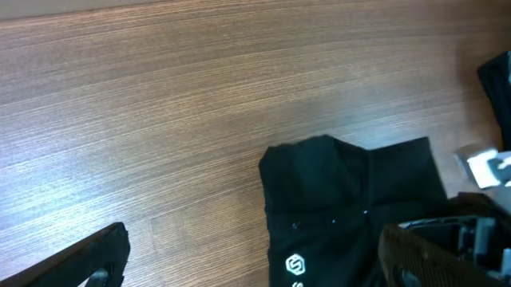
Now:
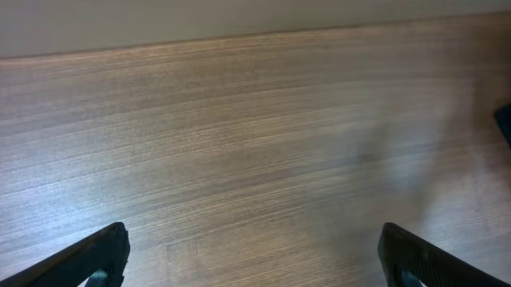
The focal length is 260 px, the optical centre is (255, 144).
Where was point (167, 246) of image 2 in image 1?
[151, 220]
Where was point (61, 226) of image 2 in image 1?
[37, 207]
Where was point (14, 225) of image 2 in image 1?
out of view
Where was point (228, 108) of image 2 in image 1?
[206, 74]
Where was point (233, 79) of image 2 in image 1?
[209, 43]
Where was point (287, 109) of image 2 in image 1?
[269, 73]
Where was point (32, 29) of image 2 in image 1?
out of view
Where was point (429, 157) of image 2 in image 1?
[413, 116]
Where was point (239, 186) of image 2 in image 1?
[223, 155]
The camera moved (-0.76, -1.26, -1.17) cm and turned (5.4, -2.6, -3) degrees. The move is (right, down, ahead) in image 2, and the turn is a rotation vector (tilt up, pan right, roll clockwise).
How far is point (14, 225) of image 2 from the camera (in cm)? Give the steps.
In image 1: out of view, so can't triangulate
Depth by eye ~ 30.5 cm
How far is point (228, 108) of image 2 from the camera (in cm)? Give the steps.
In image 1: (206, 74)
Lens distortion: small
With the camera's turn undone = (206, 74) rotated by (-5.4, 2.6, 3) degrees = (222, 98)
Disparity in y = 98 - 108 = -10 px
Pixels from centre = 98 - 144 = -46 px
Depth = (focal length * move down - pixels from centre * move ahead) / disparity = (260 * (-1.26) - (-46) * (-1.17)) / (-10) = (-327.6 - 53.82) / (-10) = -381.42 / (-10) = 38.1 cm
